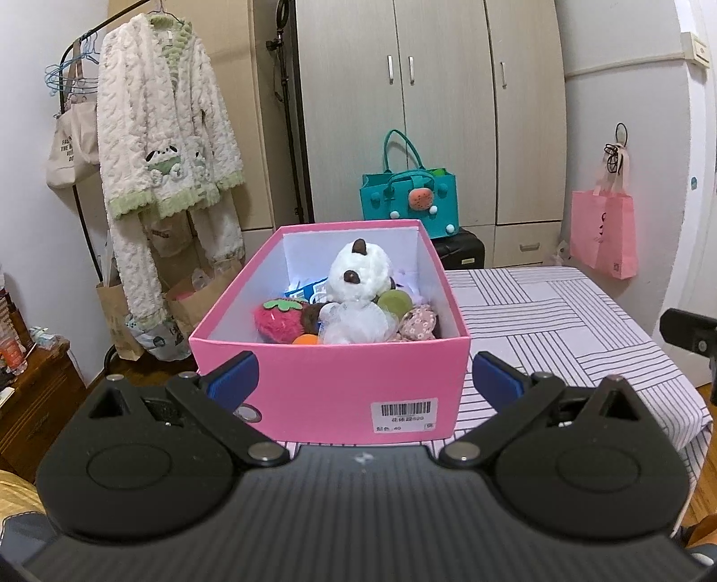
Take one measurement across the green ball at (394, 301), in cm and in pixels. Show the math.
Real span ≈ 3.4 cm
Endpoints: (385, 292), (406, 313)
Apparent span = √((406 - 385)² + (313 - 292)²) = 30 px
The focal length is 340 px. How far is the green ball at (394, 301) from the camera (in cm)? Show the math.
Distance = focal length × real span / apparent span = 340 × 3.4 / 30 = 38.5 cm
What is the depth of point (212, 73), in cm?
91.4
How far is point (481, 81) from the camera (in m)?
1.014
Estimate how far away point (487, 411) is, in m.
0.280
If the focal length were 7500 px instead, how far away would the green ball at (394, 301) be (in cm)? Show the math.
Distance = focal length × real span / apparent span = 7500 × 3.4 / 30 = 850.0 cm
